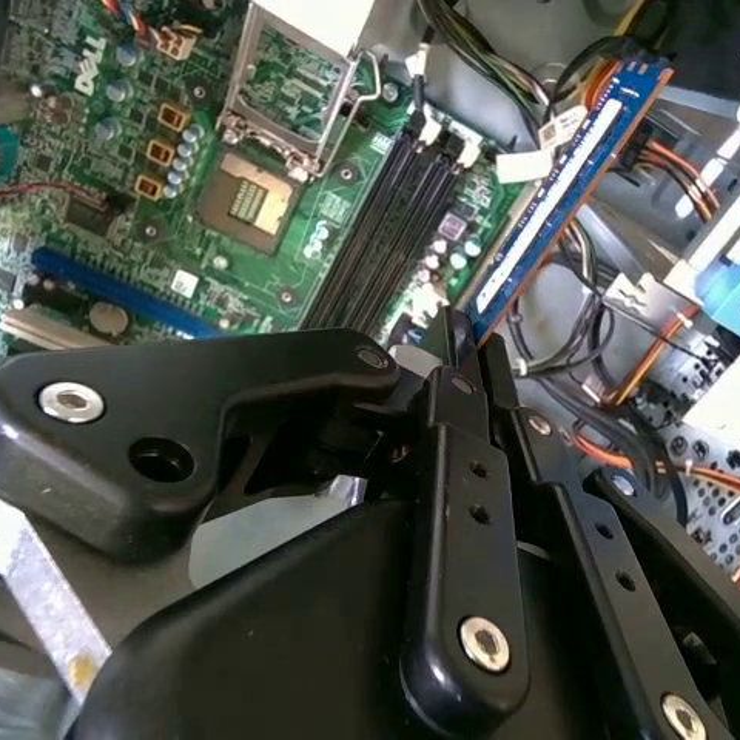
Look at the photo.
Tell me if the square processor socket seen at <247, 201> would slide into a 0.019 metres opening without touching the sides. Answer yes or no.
no

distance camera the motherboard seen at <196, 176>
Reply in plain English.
About 0.301 metres from the camera.

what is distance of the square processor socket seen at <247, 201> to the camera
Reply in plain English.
Around 0.307 metres.

